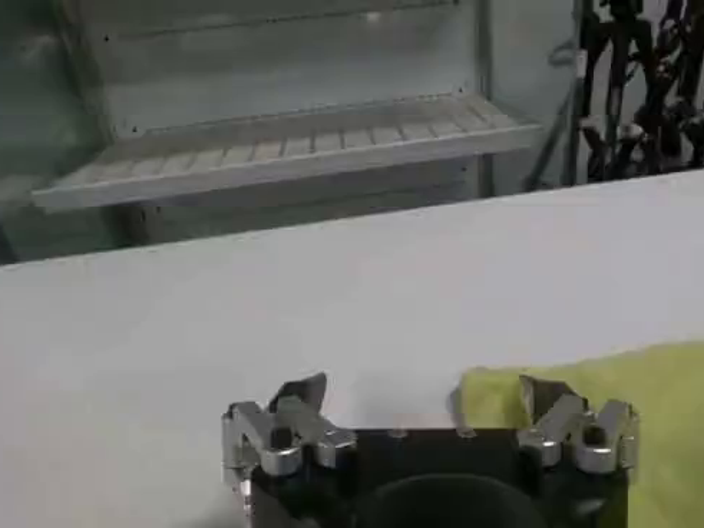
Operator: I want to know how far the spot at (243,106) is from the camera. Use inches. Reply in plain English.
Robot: 45.7 in or so.
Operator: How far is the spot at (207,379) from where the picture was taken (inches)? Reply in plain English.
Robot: Looks like 10.5 in.
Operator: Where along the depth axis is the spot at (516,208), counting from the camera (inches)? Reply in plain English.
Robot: Estimated at 15.9 in.
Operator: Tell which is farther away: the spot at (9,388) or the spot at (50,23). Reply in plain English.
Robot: That would be the spot at (50,23).
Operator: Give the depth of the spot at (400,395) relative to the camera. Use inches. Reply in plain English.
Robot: Somewhere near 9.3 in.
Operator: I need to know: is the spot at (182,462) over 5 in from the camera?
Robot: yes
